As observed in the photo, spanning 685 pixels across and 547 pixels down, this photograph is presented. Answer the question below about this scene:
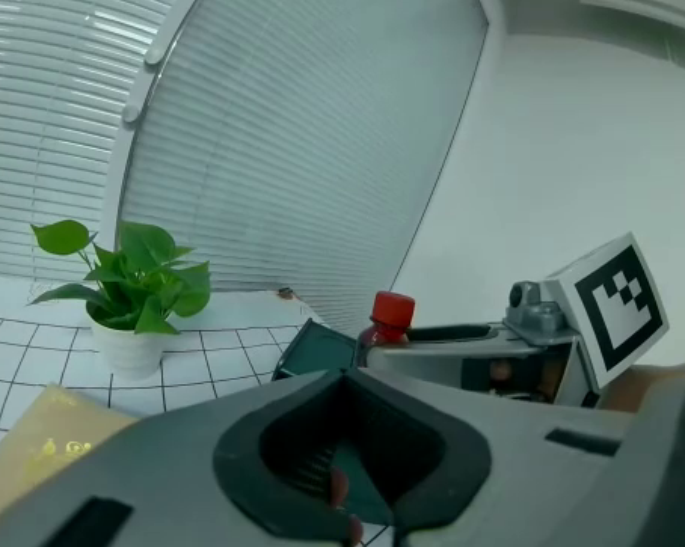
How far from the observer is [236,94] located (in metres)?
0.361

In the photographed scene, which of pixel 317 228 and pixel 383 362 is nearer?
pixel 383 362

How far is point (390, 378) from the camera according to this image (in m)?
0.099

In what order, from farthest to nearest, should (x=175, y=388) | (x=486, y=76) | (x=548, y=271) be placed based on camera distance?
(x=486, y=76), (x=548, y=271), (x=175, y=388)

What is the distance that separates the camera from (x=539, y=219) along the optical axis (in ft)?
2.448

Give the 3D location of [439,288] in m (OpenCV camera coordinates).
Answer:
(0.452, 0.073, 1.015)

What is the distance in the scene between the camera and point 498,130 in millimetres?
813

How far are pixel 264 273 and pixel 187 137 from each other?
0.388m

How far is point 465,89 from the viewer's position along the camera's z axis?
835 millimetres

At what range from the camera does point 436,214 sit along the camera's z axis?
1.021 meters

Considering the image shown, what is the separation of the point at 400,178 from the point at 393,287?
1.825 ft

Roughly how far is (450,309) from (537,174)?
71.0 cm

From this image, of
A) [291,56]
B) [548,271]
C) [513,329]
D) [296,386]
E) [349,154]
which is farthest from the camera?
[548,271]

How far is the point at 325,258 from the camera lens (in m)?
0.751

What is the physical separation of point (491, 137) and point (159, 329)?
50.20 inches

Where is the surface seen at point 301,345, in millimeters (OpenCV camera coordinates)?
(-63, 112, 340)

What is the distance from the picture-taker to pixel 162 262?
209mm

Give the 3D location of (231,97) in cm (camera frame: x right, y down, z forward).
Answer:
(-22.6, -35.8, 35.9)

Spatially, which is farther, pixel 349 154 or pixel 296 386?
pixel 349 154

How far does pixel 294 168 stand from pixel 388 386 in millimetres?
561

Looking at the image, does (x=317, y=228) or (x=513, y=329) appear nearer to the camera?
(x=513, y=329)

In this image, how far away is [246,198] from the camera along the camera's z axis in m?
0.491

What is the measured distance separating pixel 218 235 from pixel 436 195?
963 mm
